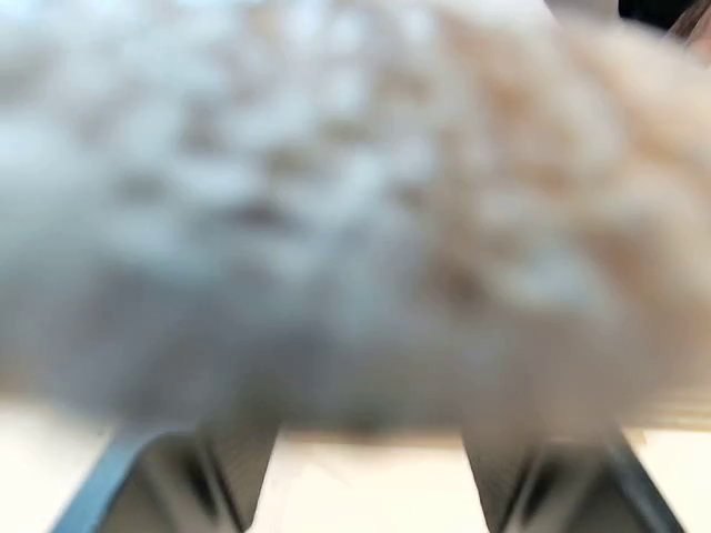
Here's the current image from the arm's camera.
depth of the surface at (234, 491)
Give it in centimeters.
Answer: About 7.0 cm.
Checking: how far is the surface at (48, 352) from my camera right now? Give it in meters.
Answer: About 0.080 m.
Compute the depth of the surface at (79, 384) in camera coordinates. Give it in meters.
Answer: About 0.063 m.
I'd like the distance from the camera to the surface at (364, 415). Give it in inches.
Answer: About 3.7 in.
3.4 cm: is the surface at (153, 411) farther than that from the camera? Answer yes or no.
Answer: Yes.
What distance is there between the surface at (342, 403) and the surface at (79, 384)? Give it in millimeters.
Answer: About 59 mm.
